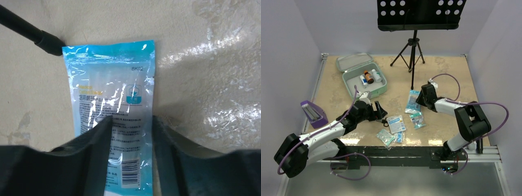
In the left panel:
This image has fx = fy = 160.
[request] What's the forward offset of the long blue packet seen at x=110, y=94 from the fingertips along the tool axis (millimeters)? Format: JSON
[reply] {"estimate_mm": 19}
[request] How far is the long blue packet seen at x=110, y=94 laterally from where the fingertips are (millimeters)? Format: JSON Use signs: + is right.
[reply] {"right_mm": -20}
